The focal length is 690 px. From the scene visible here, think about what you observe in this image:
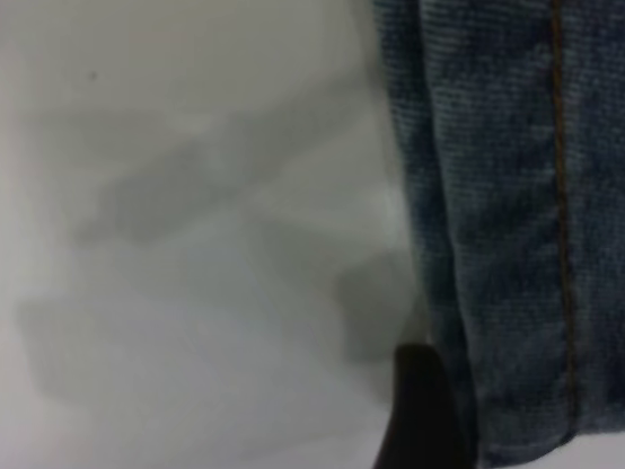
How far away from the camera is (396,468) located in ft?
0.286

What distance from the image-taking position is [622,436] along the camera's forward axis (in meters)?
0.133

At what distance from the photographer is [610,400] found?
0.125 meters

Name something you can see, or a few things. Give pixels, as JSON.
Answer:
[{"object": "pants", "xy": [535, 208]}]

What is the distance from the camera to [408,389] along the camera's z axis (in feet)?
0.353

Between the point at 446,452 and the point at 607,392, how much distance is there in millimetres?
49

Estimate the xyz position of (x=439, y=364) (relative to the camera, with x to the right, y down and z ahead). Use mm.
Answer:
(21, 22, 116)

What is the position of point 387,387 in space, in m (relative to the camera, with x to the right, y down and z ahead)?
(0.015, 0.030, 0.135)

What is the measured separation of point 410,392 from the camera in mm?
106

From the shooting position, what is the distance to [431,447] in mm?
92

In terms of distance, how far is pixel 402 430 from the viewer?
9.6cm

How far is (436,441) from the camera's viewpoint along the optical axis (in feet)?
0.306
